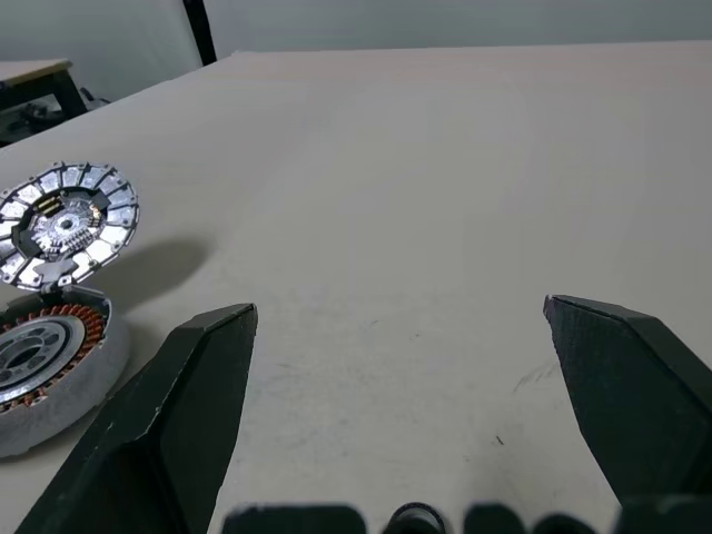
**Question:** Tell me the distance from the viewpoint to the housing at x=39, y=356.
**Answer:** Somewhere near 0.210 m.

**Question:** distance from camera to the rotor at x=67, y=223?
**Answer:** 0.266 m.

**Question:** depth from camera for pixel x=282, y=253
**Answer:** Roughly 0.291 m from the viewpoint.

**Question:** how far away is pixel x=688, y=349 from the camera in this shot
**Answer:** Maybe 0.070 m.

